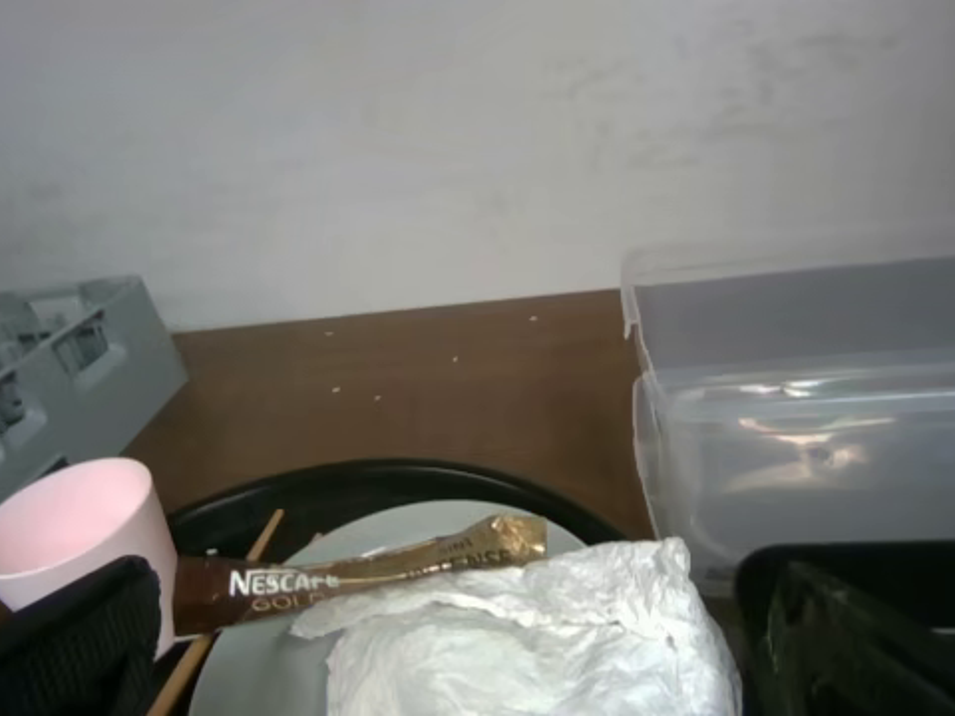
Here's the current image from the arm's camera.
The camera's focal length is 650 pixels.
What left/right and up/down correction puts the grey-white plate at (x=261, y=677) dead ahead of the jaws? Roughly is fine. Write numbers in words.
four inches to the left / seven inches down

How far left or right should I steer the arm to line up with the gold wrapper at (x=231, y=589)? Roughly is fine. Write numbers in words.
four inches to the left

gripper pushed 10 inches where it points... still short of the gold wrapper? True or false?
false

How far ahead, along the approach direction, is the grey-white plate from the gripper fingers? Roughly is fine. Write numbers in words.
five inches

